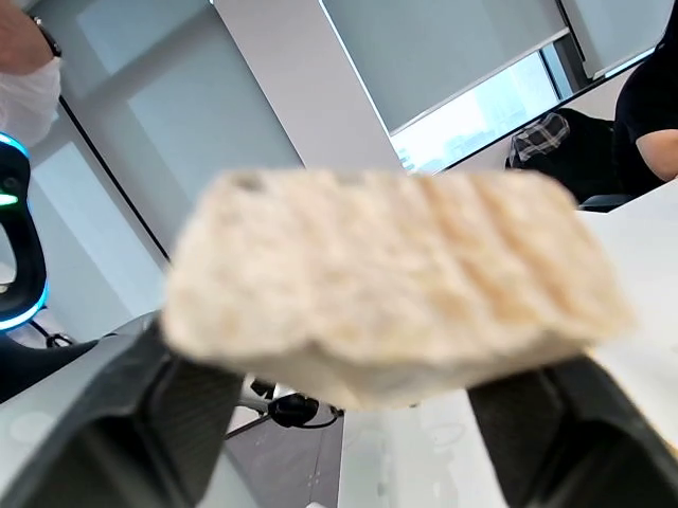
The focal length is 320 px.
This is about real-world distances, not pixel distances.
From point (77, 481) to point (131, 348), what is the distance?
0.02m

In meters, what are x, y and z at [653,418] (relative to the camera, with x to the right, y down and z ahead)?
(0.292, 0.141, 0.298)

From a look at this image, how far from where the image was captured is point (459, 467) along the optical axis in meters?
0.36

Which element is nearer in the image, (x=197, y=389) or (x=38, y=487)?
(x=38, y=487)

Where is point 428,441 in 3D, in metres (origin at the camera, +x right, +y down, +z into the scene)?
(0.110, 0.224, 0.419)

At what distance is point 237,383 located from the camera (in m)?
0.07

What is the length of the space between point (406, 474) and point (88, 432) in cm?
42.7

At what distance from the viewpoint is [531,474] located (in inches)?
2.39

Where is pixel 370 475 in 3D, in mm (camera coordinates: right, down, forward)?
(34, 267, 416)

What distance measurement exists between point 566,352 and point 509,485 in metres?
0.03

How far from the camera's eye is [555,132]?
1.49 meters

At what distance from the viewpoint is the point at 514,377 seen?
64 millimetres

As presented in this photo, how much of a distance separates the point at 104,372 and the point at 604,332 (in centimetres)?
9.1

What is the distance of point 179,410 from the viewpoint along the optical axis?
2.20 inches

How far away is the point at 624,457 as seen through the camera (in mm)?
47

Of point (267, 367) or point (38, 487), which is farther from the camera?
point (267, 367)

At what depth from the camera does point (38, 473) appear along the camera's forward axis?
0.131 feet

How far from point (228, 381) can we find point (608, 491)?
7.1 centimetres

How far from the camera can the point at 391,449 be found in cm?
43.6

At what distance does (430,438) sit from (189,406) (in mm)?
435
